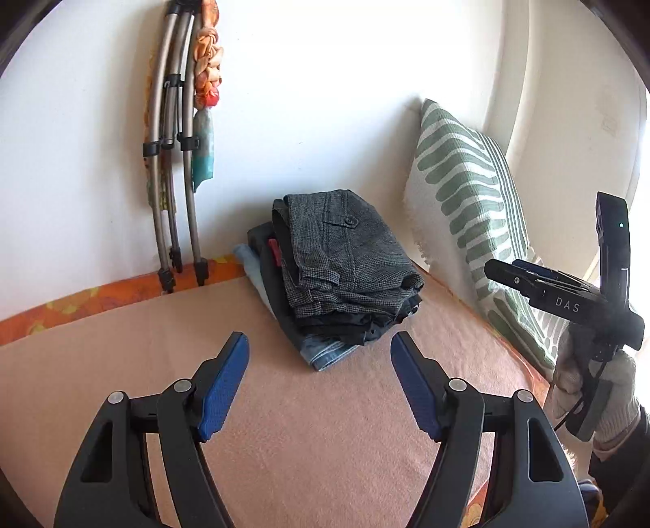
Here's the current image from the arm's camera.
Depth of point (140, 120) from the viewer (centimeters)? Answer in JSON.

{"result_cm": 25.2}

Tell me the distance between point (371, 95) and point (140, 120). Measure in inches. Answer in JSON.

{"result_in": 18.1}

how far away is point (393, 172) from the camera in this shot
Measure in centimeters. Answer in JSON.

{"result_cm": 63.1}

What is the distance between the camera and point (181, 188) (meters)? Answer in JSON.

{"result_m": 0.357}

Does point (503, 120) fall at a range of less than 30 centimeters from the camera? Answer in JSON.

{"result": false}

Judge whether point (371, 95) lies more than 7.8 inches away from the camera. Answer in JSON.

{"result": true}

